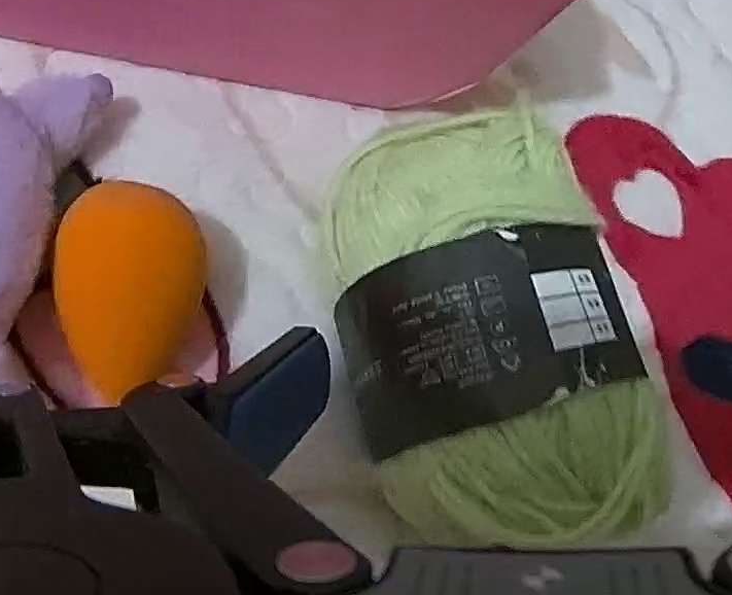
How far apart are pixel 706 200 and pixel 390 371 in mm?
204

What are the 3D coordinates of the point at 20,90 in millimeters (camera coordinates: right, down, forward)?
(-94, -49, 184)

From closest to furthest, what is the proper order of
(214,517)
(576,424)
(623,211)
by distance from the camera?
(214,517) → (576,424) → (623,211)

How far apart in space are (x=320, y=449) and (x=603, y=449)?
78 mm

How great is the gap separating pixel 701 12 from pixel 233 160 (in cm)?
28.2

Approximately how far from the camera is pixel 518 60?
0.960 ft

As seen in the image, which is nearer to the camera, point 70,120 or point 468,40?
point 70,120

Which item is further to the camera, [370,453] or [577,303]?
[370,453]

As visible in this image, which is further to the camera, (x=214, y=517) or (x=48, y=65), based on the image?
(x=48, y=65)

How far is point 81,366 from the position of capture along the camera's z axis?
0.576ft

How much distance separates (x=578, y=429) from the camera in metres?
0.162

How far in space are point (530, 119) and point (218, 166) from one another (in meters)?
0.091

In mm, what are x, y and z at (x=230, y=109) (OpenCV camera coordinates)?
(-43, -56, 229)

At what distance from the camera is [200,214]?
0.702ft

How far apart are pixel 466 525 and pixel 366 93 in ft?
0.468

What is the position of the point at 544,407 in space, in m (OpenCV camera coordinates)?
(0.037, 0.024, 0.161)

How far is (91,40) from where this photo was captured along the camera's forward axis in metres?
0.205

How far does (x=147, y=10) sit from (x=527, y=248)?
120mm

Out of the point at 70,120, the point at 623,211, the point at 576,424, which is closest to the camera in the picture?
the point at 576,424

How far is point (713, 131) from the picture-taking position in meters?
0.329

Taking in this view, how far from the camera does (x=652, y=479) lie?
0.546ft

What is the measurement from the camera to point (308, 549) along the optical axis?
0.071 metres

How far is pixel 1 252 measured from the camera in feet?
0.511
